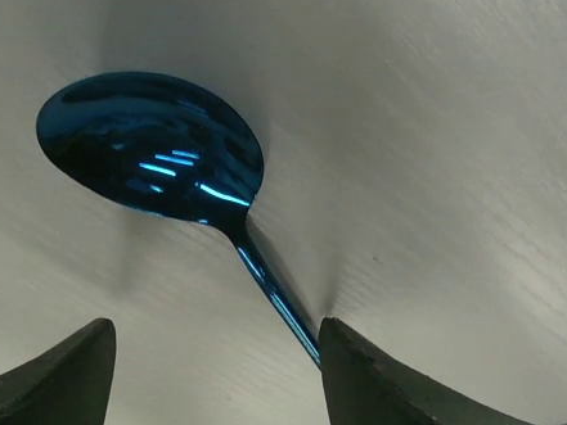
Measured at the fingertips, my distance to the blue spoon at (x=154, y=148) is 6.2cm.
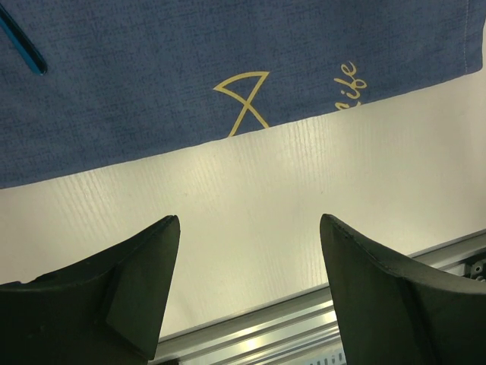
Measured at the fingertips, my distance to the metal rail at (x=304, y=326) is 30.1cm.
